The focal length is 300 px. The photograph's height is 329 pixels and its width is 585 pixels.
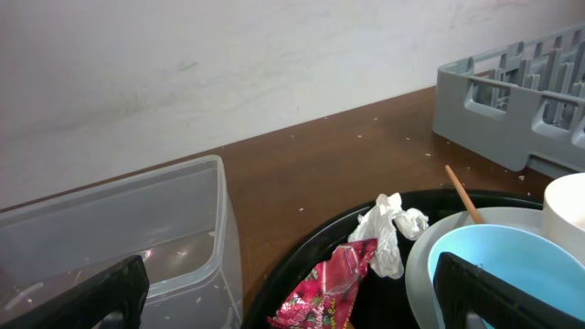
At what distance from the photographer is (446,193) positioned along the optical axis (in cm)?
33.4

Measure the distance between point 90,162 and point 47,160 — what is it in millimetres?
76

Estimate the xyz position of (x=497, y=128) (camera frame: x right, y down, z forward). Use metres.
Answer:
(0.263, -0.048, 0.378)

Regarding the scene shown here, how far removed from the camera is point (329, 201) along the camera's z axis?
40.2cm

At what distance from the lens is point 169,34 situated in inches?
20.46

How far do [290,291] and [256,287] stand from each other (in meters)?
0.042

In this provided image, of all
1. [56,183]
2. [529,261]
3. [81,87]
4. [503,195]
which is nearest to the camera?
[529,261]

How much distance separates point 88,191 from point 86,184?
0.325 meters

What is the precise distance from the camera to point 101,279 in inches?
2.95

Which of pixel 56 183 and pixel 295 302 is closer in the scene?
pixel 295 302

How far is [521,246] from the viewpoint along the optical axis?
0.184 metres

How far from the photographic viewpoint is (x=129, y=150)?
59.8cm

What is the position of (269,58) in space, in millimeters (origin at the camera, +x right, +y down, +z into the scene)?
(-46, -206, 572)

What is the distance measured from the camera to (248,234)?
380 millimetres

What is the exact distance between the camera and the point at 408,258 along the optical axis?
29.1 centimetres

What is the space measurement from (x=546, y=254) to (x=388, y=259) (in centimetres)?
12.0

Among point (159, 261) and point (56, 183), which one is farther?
point (56, 183)

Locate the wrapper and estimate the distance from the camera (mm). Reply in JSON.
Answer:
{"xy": [330, 288], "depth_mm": 275}
